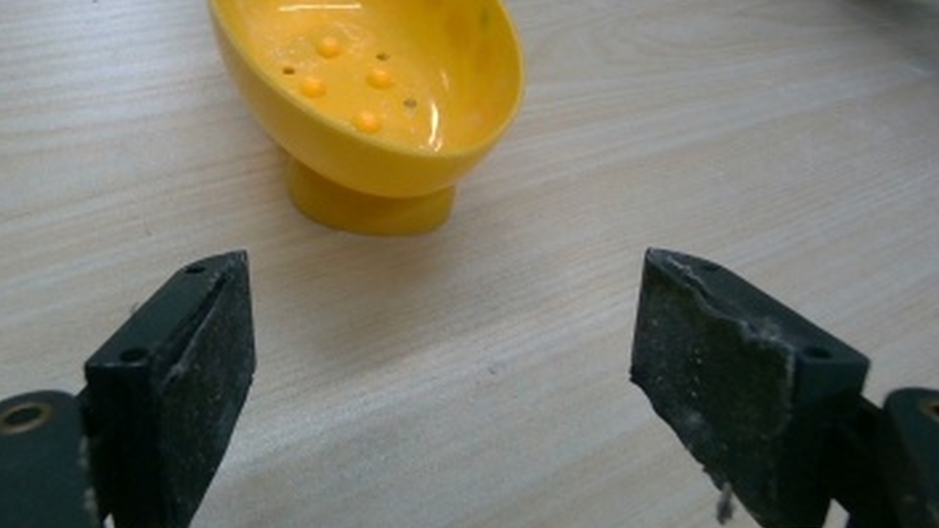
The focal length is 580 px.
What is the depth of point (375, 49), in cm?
18.7
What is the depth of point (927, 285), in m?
0.20
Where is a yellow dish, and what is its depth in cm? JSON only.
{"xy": [367, 38], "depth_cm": 18.9}
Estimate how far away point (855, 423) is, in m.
0.07
